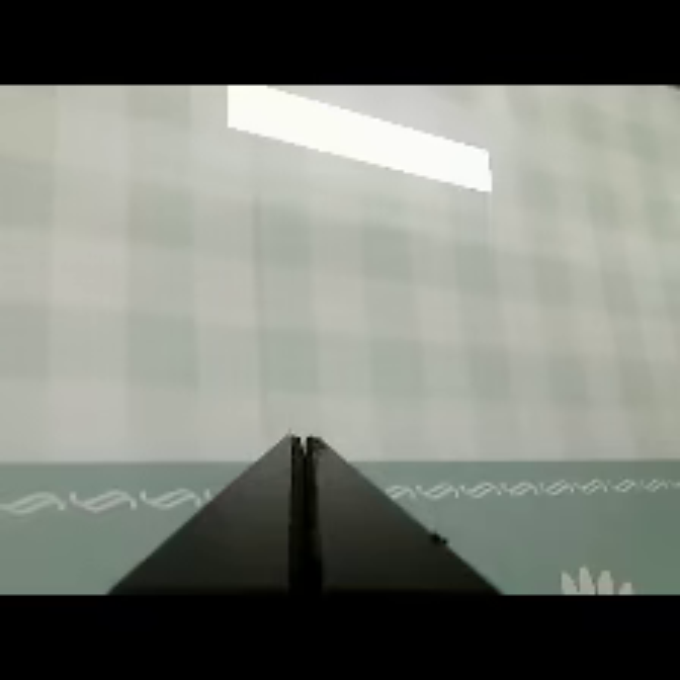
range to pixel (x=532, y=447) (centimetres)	50.3
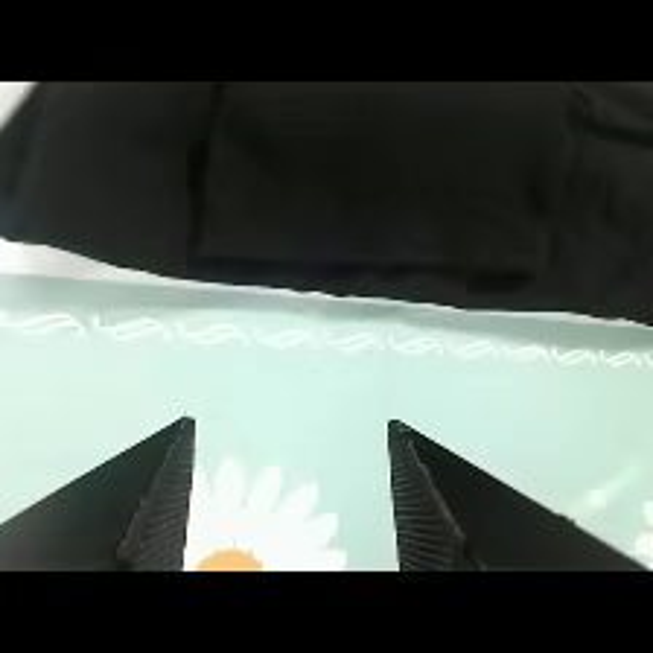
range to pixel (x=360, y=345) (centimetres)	33.2
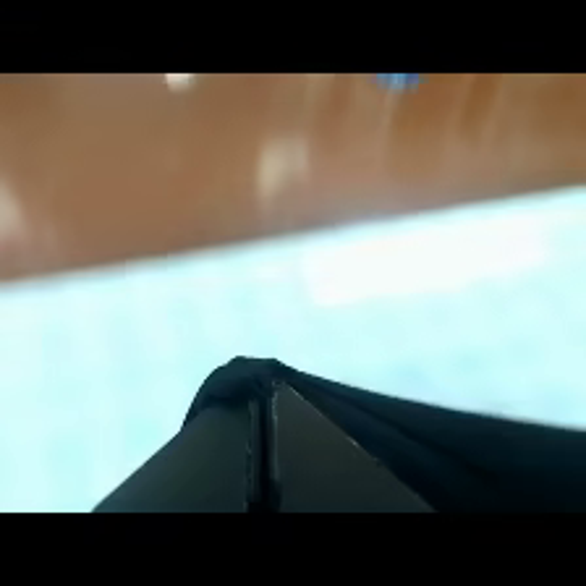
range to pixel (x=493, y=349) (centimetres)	72.9
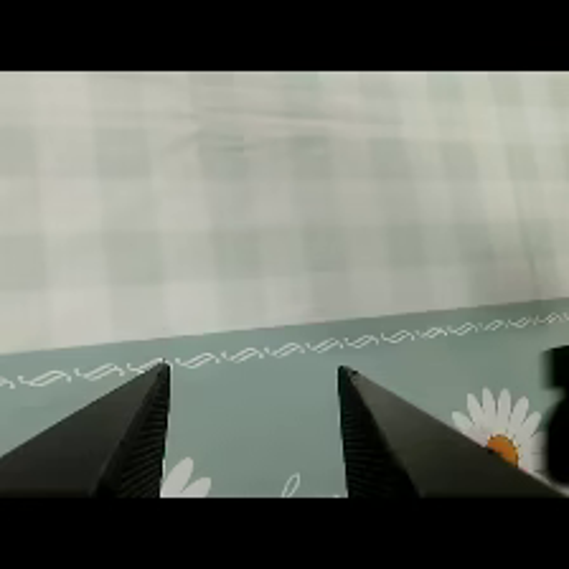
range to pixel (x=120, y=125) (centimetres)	44.8
